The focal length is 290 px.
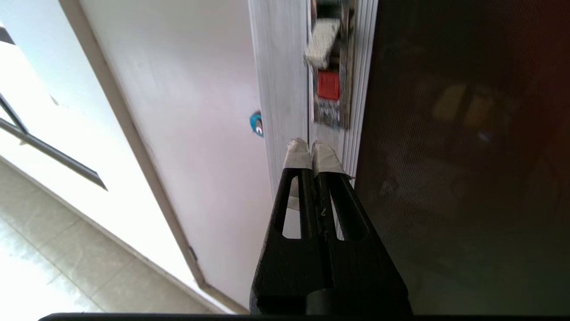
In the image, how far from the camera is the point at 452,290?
240 millimetres

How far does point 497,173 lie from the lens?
16.3 cm

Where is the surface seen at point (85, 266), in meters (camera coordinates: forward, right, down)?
(1.680, -1.182, 0.618)

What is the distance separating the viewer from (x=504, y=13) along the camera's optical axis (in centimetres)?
12.7

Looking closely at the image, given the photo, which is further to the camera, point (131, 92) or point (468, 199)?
point (131, 92)

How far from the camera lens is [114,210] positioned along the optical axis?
1.40 metres

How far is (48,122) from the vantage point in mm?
1435

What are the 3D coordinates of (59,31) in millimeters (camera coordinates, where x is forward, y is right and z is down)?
(714, -568, -327)

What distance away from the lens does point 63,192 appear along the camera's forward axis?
189.7 centimetres

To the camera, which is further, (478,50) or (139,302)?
(139,302)

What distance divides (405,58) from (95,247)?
2.13 meters

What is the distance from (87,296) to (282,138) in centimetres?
188.0

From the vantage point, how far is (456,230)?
0.661ft

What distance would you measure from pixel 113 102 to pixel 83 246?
4.709 feet

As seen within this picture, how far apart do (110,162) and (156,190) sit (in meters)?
0.22

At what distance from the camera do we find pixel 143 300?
4.989 feet

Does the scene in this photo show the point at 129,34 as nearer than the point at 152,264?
Yes

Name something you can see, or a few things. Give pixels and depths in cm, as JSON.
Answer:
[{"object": "latch", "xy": [329, 84], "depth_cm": 17.3}, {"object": "door", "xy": [463, 179], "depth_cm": 17.5}]
